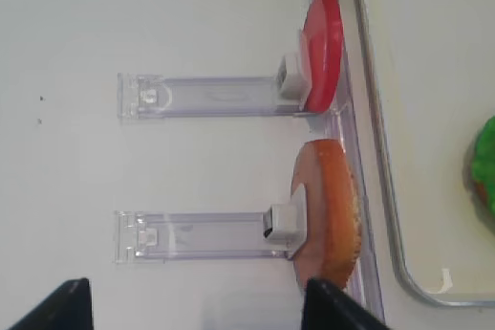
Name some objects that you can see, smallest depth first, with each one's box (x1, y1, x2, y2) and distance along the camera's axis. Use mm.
- brown toy patty: [291, 140, 361, 289], 252 mm
- clear plastic rail: [116, 211, 290, 263], 342 mm
- clear plastic rail: [118, 73, 310, 120], 379 mm

